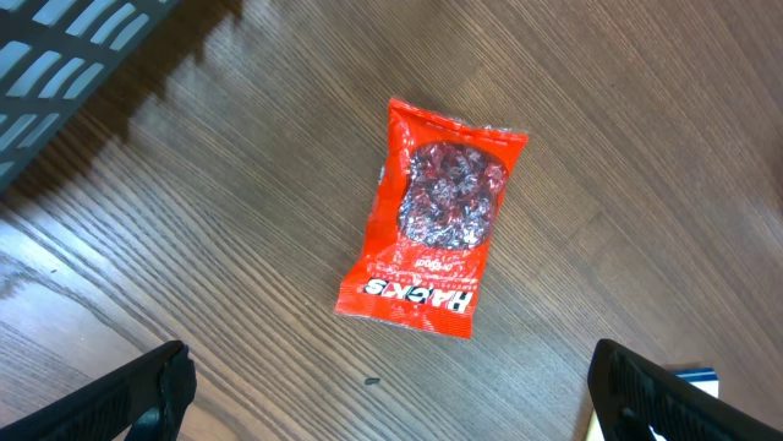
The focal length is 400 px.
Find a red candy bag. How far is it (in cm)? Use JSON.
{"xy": [409, 287], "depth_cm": 30.0}
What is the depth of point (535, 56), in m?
0.308
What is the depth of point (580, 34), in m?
0.311
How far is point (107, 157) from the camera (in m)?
0.267
